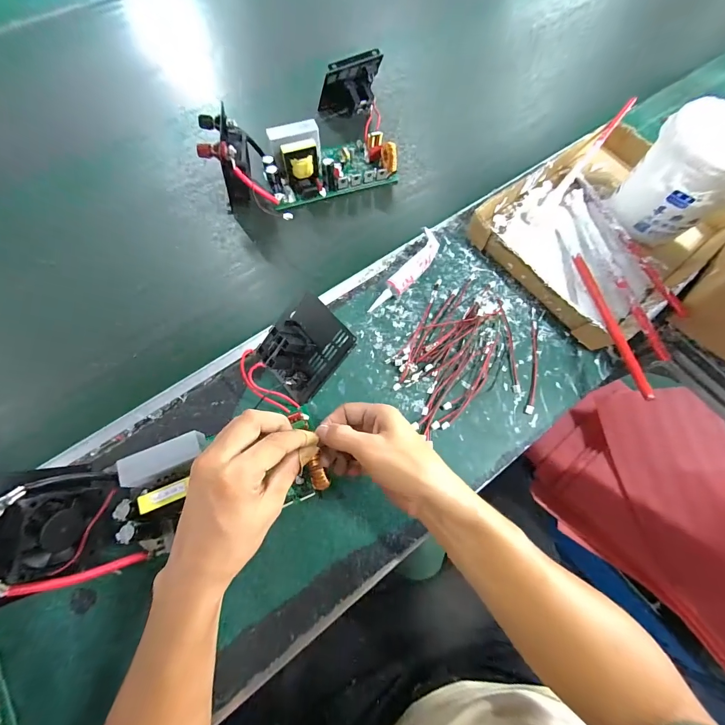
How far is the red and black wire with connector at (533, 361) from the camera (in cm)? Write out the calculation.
Edge pixels: (536, 320), (529, 415)
Physical size ≈ 11.2 cm
Apparent size = √((536 - 529)² + (415 - 320)²) = 95 px
Focal length ≈ 340 px
Distance = focal length × physical size / apparent size = 340 × 11.2 / 95 = 40.1 cm
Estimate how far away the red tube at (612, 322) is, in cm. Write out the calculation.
Edge pixels: (575, 256), (651, 399)
Physical size ≈ 18.4 cm
Apparent size = √((651 - 575)² + (399 - 256)²) = 162 px
Distance = focal length × physical size / apparent size = 340 × 18.4 / 162 = 38.6 cm
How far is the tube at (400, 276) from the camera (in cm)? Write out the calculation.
Edge pixels: (430, 229), (370, 312)
Physical size ≈ 12.7 cm
Apparent size = √((430 - 370)² + (312 - 229)²) = 102 px
Distance = focal length × physical size / apparent size = 340 × 12.7 / 102 = 42.3 cm
